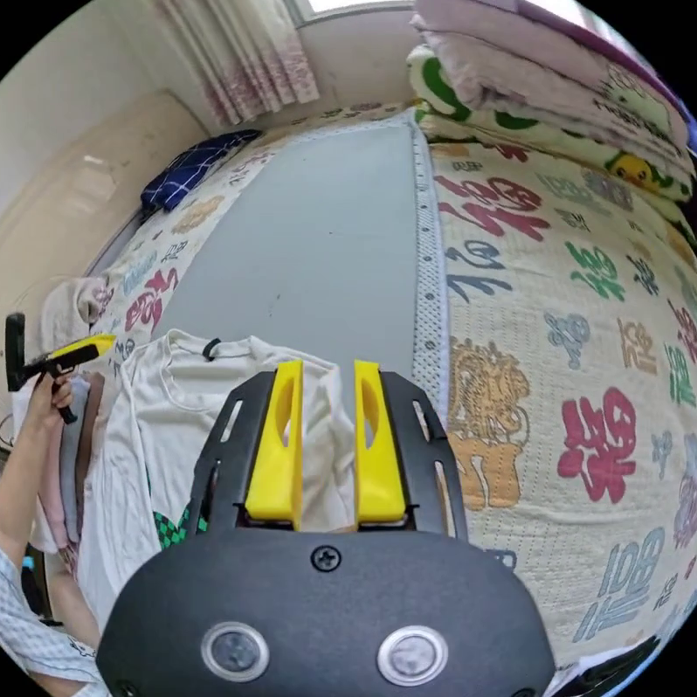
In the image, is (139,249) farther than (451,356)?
Yes

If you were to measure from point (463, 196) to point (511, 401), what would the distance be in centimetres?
41.4

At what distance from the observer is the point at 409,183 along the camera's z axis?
0.47 meters

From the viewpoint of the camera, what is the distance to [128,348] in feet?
1.53

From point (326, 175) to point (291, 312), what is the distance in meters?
0.44

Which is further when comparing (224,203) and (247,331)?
(224,203)

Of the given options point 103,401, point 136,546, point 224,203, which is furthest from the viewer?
point 224,203

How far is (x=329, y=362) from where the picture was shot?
310 mm

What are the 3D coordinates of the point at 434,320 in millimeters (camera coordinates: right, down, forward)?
(111, -37, 311)

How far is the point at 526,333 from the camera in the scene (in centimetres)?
28.1

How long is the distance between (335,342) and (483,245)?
29.1 centimetres

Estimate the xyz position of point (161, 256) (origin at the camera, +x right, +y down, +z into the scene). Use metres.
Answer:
(-0.590, -0.312, 0.623)

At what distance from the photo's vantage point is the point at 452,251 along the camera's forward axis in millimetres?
365

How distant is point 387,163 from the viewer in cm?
53.5

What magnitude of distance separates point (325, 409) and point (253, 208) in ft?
1.89

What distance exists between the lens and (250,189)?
64.7cm

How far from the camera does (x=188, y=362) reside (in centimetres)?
37.0

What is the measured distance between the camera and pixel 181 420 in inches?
12.55

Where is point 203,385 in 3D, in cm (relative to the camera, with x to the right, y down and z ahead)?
(-22.4, 5.5, 33.9)

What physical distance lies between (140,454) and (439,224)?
66.5cm

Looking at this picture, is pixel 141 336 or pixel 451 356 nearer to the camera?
pixel 451 356

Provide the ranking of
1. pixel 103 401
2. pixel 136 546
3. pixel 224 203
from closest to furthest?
1. pixel 136 546
2. pixel 103 401
3. pixel 224 203

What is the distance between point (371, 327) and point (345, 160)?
575 millimetres
